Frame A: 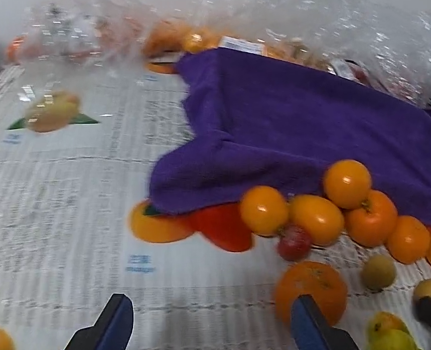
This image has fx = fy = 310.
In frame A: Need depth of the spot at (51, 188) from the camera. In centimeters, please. 20.0
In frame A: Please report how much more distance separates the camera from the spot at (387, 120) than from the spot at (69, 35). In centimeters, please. 8.5
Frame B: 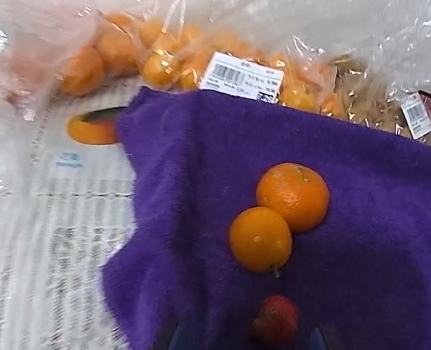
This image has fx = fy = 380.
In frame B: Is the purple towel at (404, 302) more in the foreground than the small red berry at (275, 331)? No.
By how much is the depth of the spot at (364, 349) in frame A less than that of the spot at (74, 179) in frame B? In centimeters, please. 6.8
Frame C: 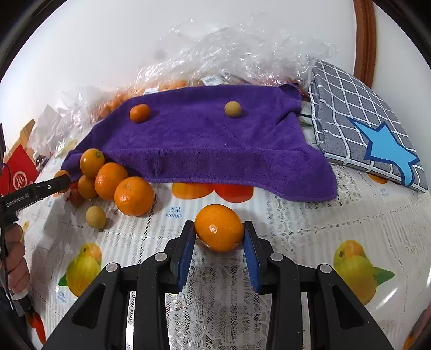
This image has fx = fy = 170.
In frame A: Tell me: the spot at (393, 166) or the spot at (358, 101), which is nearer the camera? spot at (393, 166)
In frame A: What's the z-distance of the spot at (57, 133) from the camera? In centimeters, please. 24.5
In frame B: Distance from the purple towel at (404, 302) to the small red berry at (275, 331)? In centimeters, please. 9.6
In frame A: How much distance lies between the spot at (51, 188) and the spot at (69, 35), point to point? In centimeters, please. 20.4
